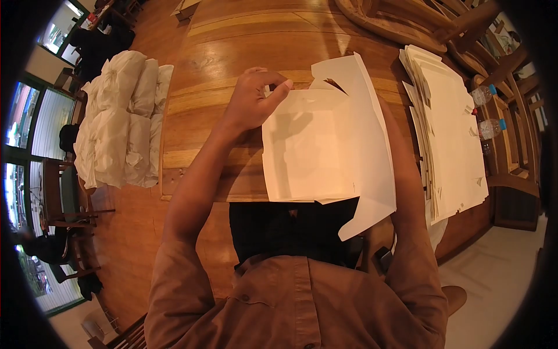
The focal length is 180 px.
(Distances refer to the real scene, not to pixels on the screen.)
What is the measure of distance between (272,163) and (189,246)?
0.709 ft

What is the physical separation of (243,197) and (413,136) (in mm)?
398

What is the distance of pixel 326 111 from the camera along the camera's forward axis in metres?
0.33

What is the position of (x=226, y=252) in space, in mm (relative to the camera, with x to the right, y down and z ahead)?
(-368, 549, 1105)

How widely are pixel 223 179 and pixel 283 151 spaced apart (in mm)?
128

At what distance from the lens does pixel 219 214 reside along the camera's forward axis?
1.13 m

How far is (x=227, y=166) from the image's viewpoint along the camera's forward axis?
0.34 meters

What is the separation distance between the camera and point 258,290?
25.7 cm

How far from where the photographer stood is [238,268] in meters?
0.48

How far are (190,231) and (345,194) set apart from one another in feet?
0.96

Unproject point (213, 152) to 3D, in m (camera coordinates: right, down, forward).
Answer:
(-0.105, -0.033, 0.271)

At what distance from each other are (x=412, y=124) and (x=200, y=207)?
1.573ft

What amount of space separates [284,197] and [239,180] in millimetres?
89

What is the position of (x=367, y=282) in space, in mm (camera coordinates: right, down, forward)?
(147, 185, 233)

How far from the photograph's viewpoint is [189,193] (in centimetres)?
27.3

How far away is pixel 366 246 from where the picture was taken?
0.60m

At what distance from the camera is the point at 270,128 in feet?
1.11

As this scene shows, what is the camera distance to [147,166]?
0.45 m
